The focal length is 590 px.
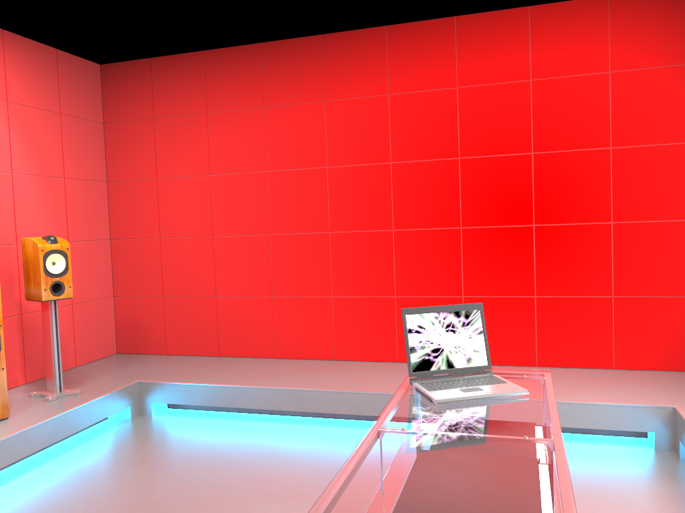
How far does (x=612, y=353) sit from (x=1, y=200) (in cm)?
431

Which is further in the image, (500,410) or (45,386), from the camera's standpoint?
(45,386)

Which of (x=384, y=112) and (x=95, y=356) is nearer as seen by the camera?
(x=384, y=112)

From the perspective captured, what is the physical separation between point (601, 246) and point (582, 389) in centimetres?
101

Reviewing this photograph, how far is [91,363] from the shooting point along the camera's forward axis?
4.83 metres

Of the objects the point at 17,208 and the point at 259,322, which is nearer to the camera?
the point at 17,208

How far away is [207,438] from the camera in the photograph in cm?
371

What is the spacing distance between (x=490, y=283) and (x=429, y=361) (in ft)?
6.98

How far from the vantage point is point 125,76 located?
5002mm

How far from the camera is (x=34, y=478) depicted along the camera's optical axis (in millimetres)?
3196

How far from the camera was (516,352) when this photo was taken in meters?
4.22

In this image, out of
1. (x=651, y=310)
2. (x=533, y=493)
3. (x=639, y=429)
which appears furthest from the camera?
(x=651, y=310)

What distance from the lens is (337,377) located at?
13.5ft

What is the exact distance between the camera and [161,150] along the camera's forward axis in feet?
16.2

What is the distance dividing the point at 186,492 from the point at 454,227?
98.2 inches

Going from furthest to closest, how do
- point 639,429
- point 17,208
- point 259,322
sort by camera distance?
point 259,322, point 17,208, point 639,429

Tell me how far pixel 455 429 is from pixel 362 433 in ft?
6.72

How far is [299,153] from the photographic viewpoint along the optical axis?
4596mm

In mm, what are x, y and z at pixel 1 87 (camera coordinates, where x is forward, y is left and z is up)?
(4092, 2355, 1165)

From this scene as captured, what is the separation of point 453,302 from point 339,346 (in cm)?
95

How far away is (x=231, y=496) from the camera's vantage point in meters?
2.89

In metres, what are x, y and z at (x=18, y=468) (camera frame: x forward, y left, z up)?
(3.34, 1.83, -1.20)

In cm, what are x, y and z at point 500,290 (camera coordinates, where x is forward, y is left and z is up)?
(422, -113, -25)
